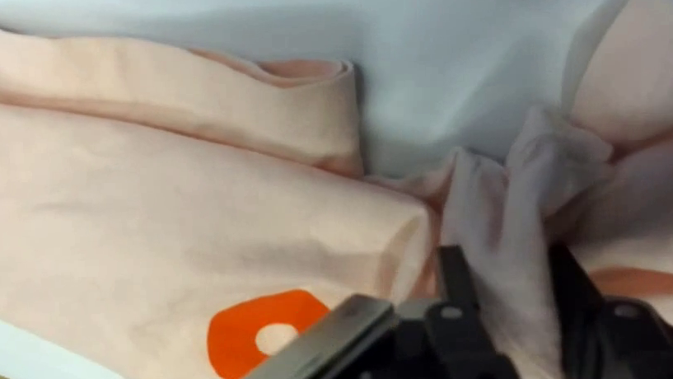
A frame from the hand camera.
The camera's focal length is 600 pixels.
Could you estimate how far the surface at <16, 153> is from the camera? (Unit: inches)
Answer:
7.3
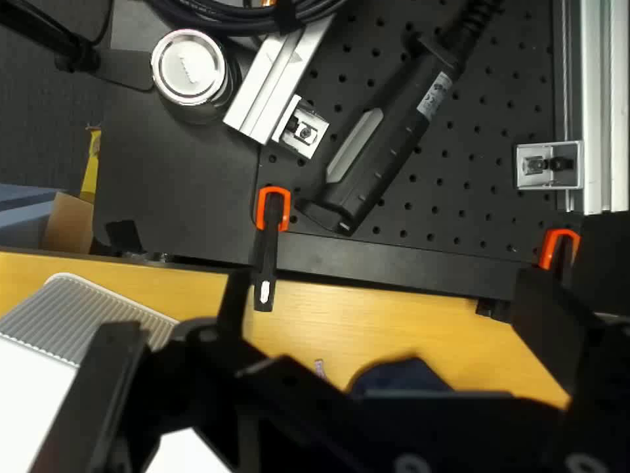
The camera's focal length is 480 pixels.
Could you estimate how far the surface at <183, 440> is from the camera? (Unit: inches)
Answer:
15.7
